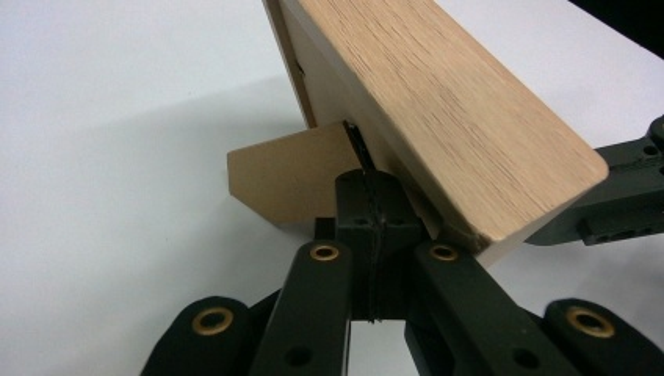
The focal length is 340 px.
How far back from the lens is the spot at pixel (104, 314)?
Answer: The distance from the camera to the spot at pixel (104, 314) is 13.5 cm.
Work out how far the spot at pixel (215, 135) is from the spot at pixel (44, 39).
Answer: From the spot at pixel (215, 135) to the spot at pixel (44, 39) it is 13.0 cm.
How far is the spot at pixel (270, 69) to the spot at pixel (104, 314)?
Answer: The spot at pixel (270, 69) and the spot at pixel (104, 314) are 17.6 cm apart.
Tell me the distance between the camera and the spot at pixel (44, 39).
Answer: From the viewpoint of this photo, the spot at pixel (44, 39) is 21.2 cm away.
Depth to the spot at pixel (61, 35), please.
Answer: Seen from the camera, the spot at pixel (61, 35) lies at a depth of 21.7 cm.
Which sits closer to the camera, the spot at pixel (190, 254) or the spot at pixel (270, 69), in this frame?
Answer: Between the spot at pixel (190, 254) and the spot at pixel (270, 69), the one that comes first in depth is the spot at pixel (190, 254).
Need depth of the spot at pixel (169, 105) from the camera.
Answer: In this image, the depth of the spot at pixel (169, 105) is roughly 20.2 cm.
